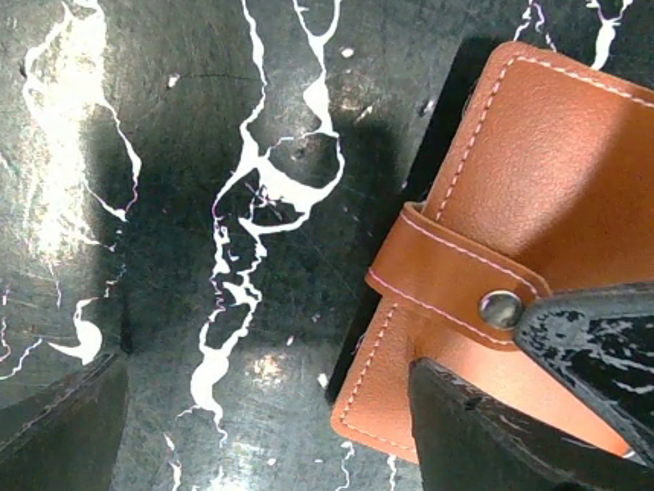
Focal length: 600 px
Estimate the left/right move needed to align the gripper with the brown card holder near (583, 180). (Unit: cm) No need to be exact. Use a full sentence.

The TCP must translate sideways to align with the brown card holder near (583, 180), by 7 cm right.

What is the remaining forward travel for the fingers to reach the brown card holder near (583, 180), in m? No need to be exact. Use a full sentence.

Projected onto the approach axis, the distance from the fingertips to the brown card holder near (583, 180) comes to 0.02 m.

